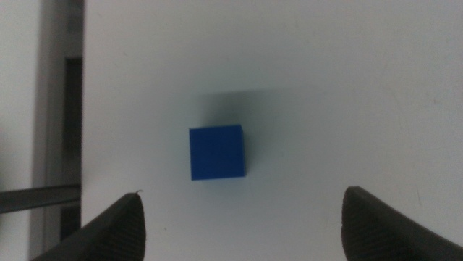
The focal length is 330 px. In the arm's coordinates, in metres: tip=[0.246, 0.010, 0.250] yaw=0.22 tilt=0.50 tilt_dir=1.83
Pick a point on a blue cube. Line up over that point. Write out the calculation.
Blue cube: at (215, 141)
Spot straight below the gripper: (243, 188)
Offset right in the image ≈ -0.023 m
Offset up in the image ≈ 0.045 m
Image right, in the arm's axes = (cos(yaw), sin(yaw)) = (cos(0.22), sin(0.22)) = (0.976, 0.218)
Image up, in the arm's axes = (-sin(yaw), cos(yaw)) = (-0.218, 0.976)
Move = offset right × image right + offset up × image up = -0.023 × (0.976, 0.218) + 0.045 × (-0.218, 0.976) = (-0.032, 0.039) m
Goal = tip + move = (0.246, 0.010) + (-0.032, 0.039) = (0.214, 0.049) m
Length of the move = √((-0.032)² + 0.039²) = 0.050 m
Lined up to begin with (within 0.02 m)? 0.050 ≥ 0.02, so no
